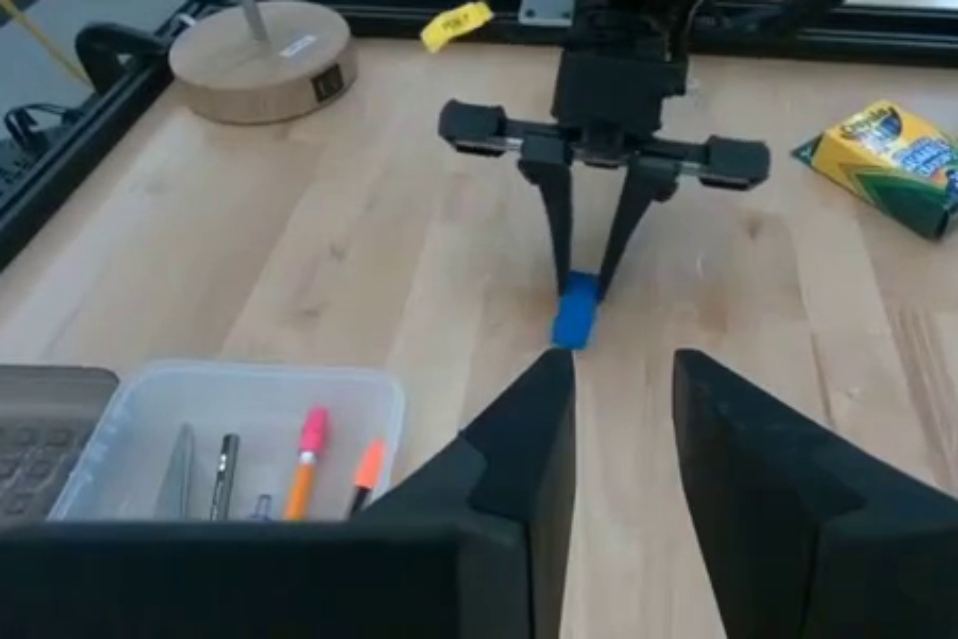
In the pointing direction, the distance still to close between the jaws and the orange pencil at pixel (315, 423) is 18.9 centimeters.
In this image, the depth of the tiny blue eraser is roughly 39.0 centimeters.
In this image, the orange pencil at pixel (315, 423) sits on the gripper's left.
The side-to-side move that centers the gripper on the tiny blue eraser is 0.5 centimeters left.
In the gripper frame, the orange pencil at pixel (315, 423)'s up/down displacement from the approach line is 13.1 centimeters down.
